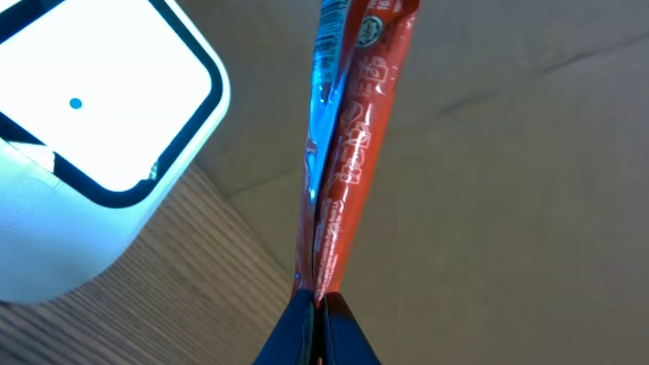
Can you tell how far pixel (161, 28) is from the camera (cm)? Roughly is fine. 15 centimetres
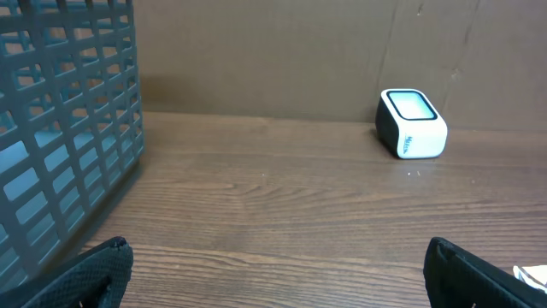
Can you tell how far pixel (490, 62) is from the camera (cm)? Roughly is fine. 54 centimetres
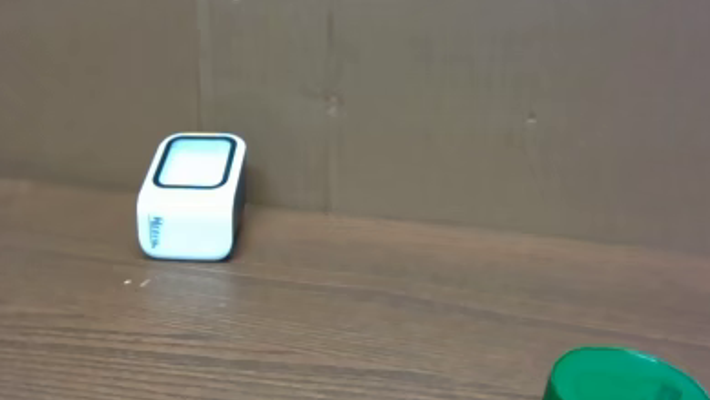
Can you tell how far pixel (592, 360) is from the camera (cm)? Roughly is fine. 28 centimetres
